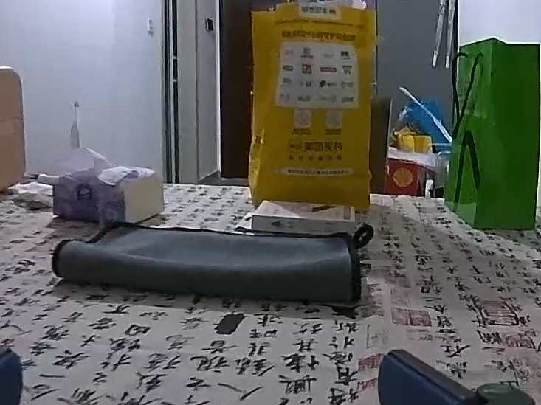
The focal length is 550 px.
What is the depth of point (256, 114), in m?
0.884
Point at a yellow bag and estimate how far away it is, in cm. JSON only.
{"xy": [313, 53], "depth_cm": 73.8}
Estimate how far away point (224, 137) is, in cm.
527.8
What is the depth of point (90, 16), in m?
3.105
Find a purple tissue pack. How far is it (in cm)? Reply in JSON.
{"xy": [120, 193], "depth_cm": 73.0}
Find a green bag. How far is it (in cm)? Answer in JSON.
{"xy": [497, 77], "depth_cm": 66.5}
